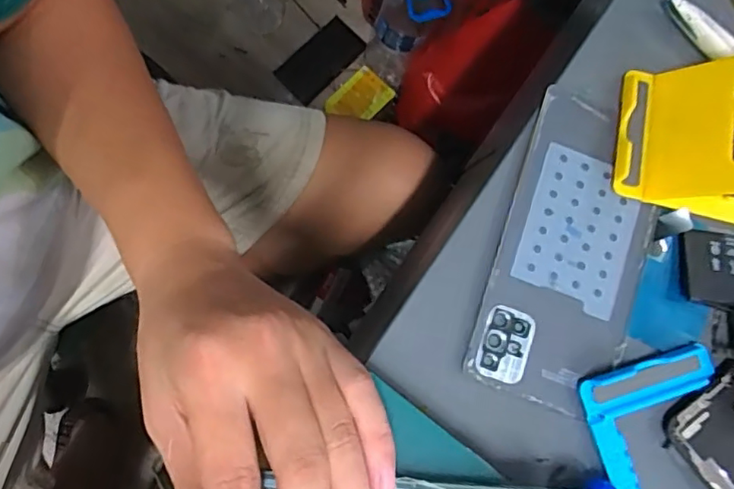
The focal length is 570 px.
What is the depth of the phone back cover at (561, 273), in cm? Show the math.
Edges: (607, 117), (524, 399)
Physical size ≈ 14.6 cm
Size in pixels = √((607 − 524)² + (399 − 117)²) = 294 px
Distance from the camera = focal length × physical size ÷ size in pixels = 570 × 14.6 ÷ 294 = 28.3 cm
